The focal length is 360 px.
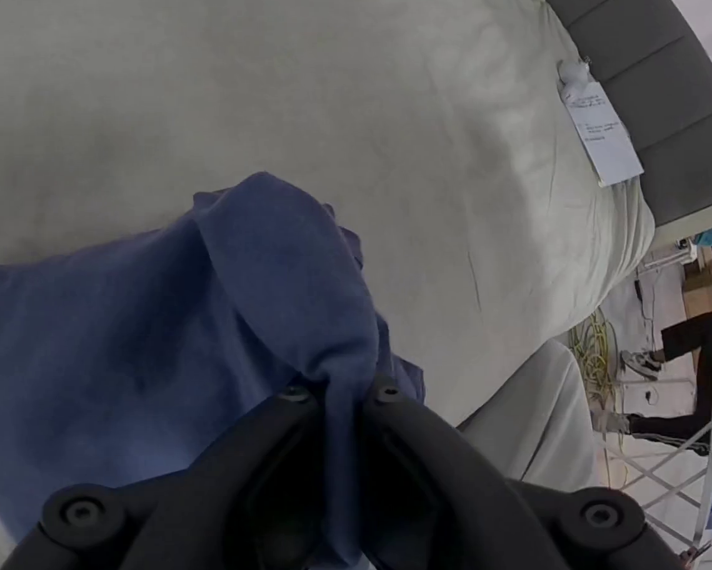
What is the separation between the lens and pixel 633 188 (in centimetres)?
53.7

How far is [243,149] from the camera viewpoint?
20.6cm

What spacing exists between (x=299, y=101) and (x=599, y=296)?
50.9 centimetres

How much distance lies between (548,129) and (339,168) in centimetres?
39.0

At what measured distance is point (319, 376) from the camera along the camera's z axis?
10.4 centimetres

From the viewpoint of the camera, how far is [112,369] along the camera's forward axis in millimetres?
141

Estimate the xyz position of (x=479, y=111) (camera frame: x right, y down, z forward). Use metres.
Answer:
(0.143, -0.191, 0.353)

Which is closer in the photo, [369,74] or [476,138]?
[369,74]

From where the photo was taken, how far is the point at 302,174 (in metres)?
0.227

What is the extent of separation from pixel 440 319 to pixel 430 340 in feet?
0.064

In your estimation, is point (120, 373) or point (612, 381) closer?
point (120, 373)

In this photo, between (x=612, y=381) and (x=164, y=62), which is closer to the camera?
(x=164, y=62)

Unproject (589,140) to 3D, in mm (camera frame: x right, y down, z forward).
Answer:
(432, -242, 519)

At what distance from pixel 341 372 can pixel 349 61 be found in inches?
10.60

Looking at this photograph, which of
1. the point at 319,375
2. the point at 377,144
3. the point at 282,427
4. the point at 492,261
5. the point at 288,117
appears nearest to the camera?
the point at 282,427

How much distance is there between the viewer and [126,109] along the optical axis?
0.543 ft

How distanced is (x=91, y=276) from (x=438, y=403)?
0.243m

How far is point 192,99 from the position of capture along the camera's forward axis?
0.622 ft

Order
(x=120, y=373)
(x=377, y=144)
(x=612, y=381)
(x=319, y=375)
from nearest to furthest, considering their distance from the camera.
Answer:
(x=319, y=375)
(x=120, y=373)
(x=377, y=144)
(x=612, y=381)

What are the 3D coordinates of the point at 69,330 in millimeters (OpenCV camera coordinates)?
(-133, 28, 131)

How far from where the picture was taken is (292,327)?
111 mm

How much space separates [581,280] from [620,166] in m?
0.308

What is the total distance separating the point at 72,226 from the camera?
14.7cm
